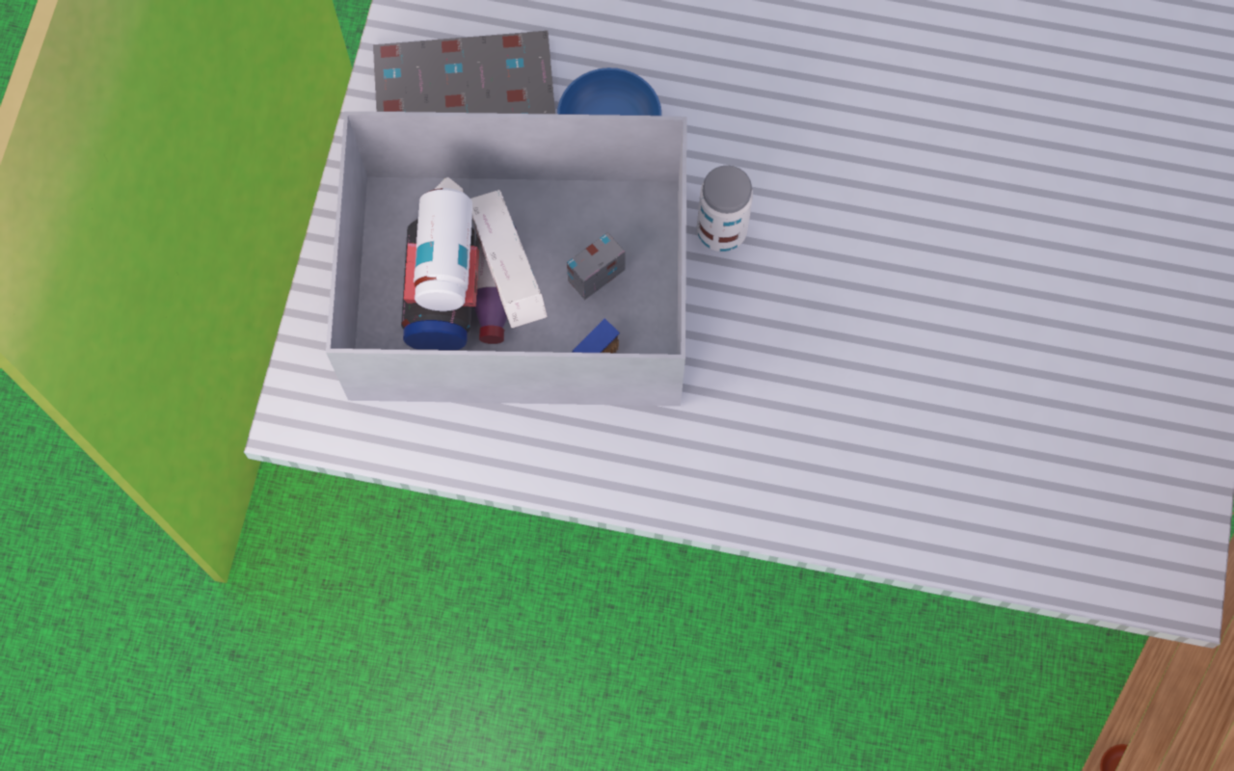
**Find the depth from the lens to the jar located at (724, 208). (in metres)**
2.06 m

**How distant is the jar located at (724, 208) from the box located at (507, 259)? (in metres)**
0.26 m

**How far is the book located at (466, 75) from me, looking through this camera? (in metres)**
2.24 m

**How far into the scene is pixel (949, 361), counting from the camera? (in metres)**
2.13 m

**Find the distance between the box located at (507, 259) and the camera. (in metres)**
2.02 m

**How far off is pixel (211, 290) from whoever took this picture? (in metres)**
2.54 m

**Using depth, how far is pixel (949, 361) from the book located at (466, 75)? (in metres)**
0.71 m

